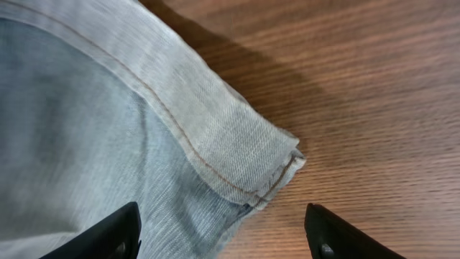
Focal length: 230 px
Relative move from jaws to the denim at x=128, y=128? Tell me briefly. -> 2.4 inches to the left, 0.4 inches up and 2.3 inches forward to get there.
